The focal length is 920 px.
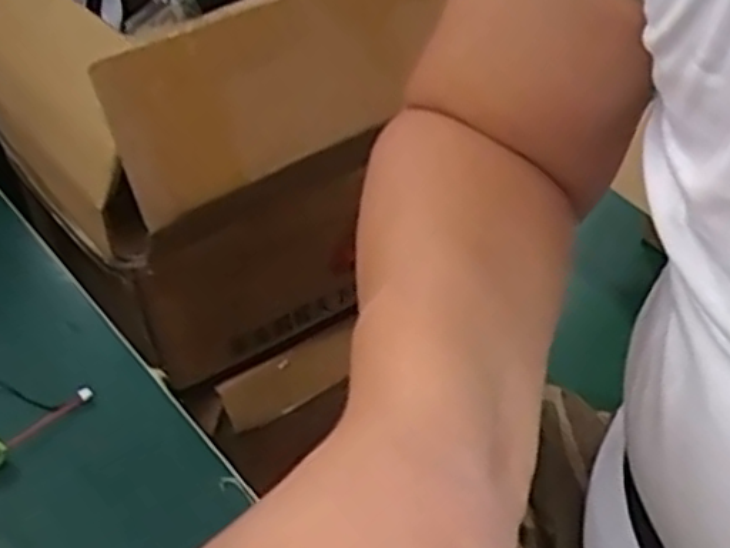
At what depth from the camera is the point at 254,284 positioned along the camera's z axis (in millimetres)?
647

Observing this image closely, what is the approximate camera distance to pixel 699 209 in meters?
0.30

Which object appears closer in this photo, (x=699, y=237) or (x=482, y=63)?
(x=699, y=237)

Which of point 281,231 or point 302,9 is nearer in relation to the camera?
point 302,9

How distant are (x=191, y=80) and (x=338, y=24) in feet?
0.31

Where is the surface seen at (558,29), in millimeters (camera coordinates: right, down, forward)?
(77, -98, 371)

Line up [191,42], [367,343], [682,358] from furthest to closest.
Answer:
[191,42]
[682,358]
[367,343]

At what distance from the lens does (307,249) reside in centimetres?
64.0

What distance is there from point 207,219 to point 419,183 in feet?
0.71

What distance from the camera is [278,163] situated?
55.2 cm

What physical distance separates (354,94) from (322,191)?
6.9 centimetres

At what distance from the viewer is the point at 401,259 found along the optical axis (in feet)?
1.09

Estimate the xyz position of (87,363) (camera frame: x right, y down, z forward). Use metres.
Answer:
(-0.140, 0.045, 0.460)

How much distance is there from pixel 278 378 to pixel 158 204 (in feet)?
0.66

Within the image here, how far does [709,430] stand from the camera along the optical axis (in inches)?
13.20

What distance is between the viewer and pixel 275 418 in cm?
66.1

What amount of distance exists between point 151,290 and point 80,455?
17.2 cm

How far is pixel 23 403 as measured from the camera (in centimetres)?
45.5

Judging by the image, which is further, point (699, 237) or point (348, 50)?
point (348, 50)

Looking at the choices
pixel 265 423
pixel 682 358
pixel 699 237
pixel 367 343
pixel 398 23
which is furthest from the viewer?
pixel 265 423

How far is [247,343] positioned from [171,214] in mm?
143

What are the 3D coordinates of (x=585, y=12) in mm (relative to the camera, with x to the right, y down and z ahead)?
(86, -103, 364)

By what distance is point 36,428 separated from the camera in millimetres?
434
